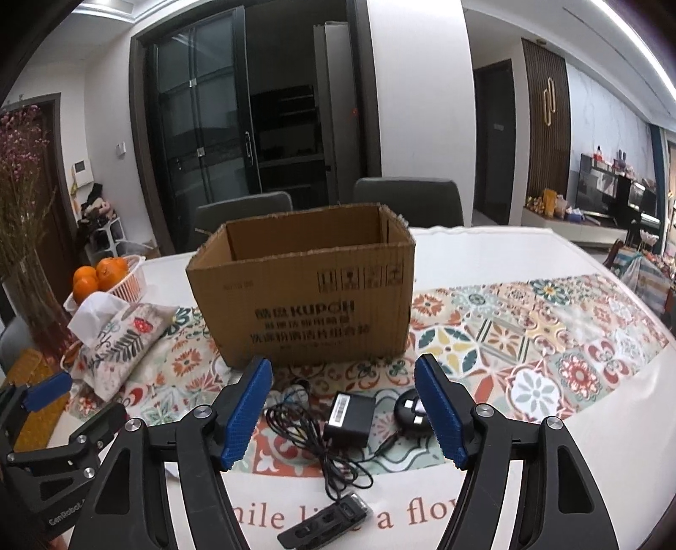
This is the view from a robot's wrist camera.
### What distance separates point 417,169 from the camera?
52.4 inches.

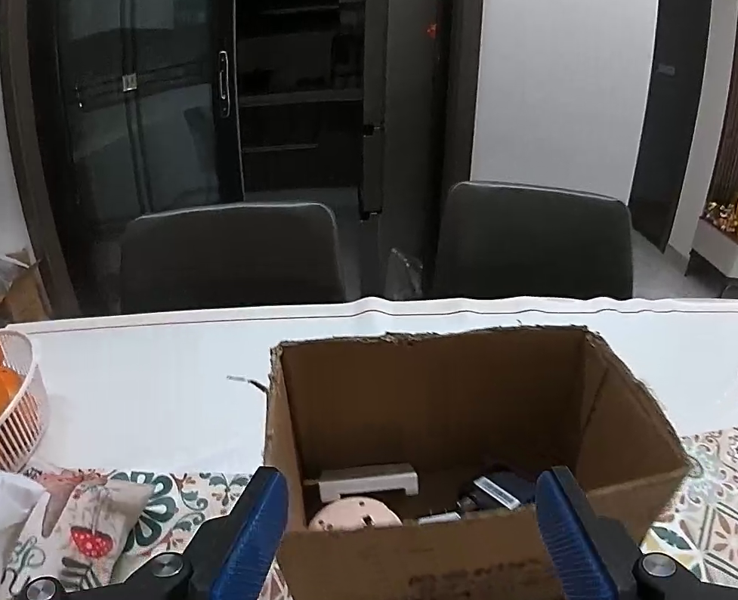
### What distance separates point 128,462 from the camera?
15.8 inches.

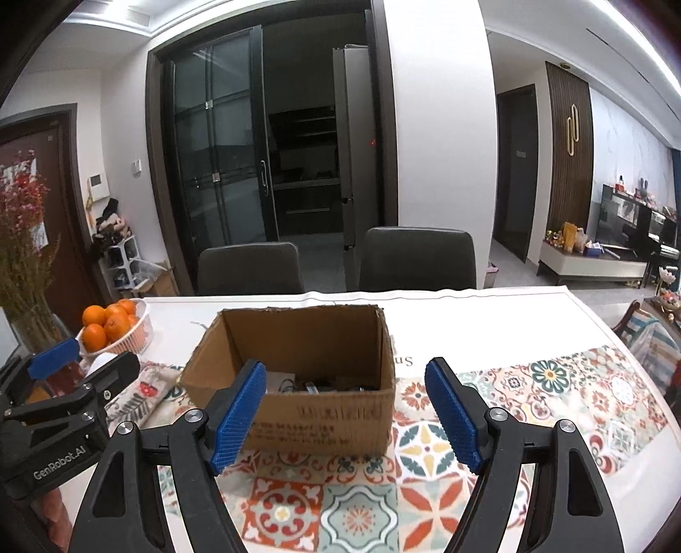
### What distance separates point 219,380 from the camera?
12.7 inches.

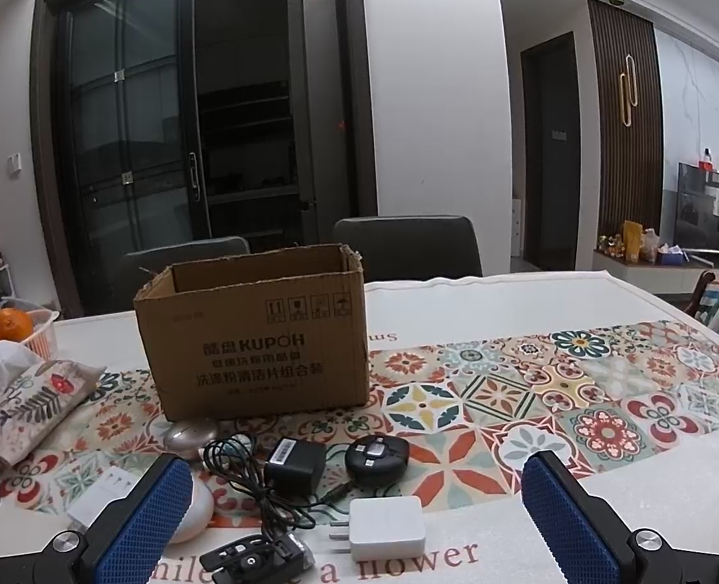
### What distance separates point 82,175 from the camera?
59.4 inches.

